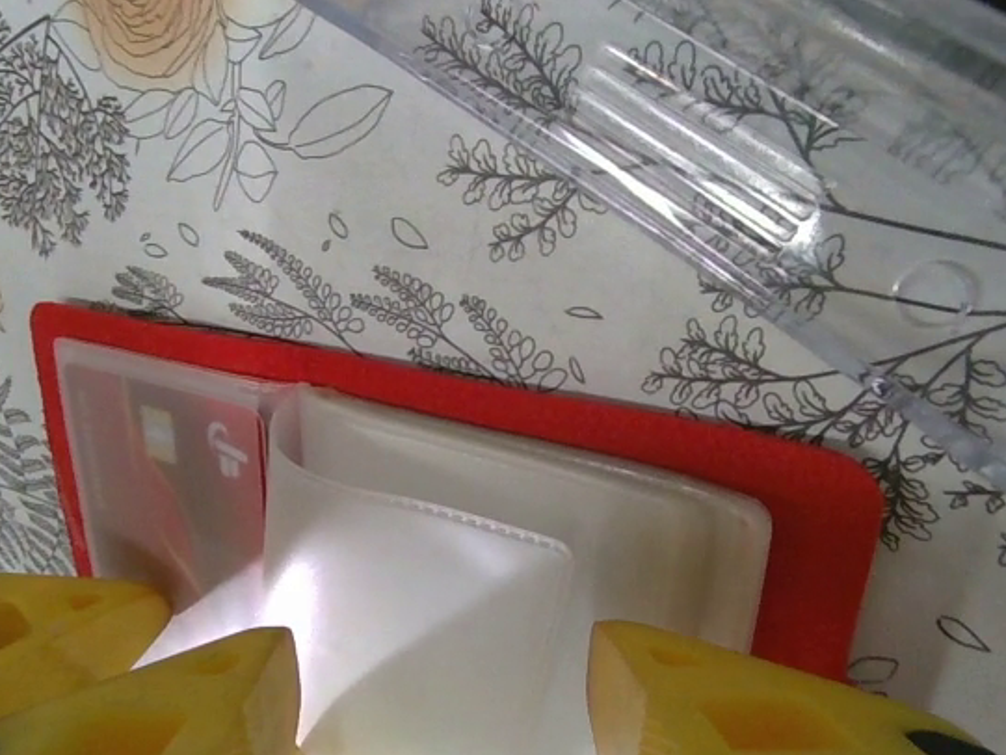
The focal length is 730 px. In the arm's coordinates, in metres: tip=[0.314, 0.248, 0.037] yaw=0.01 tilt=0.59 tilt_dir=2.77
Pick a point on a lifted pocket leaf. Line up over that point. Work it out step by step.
Lifted pocket leaf: pixel (413, 571)
Spot straight below the gripper: (504, 599)
Offset right in the image: about -0.016 m
Offset up in the image: about 0.001 m
Image right, in the arm's axes = (cos(yaw), sin(yaw)) = (cos(0.01), sin(0.01)) = (1.000, 0.010)
Image up, in the arm's axes = (-sin(yaw), cos(yaw)) = (-0.010, 1.000)
Move = offset right * image right + offset up * image up = -0.016 * (1.000, 0.010) + 0.001 * (-0.010, 1.000) = (-0.016, 0.001) m
Target = tip + move = (0.314, 0.248) + (-0.016, 0.001) = (0.298, 0.249) m
Length of the move = sqrt((-0.016)^2 + 0.001^2) = 0.016 m
Already lined up (within 0.02 m)? 0.016 < 0.02, so yes
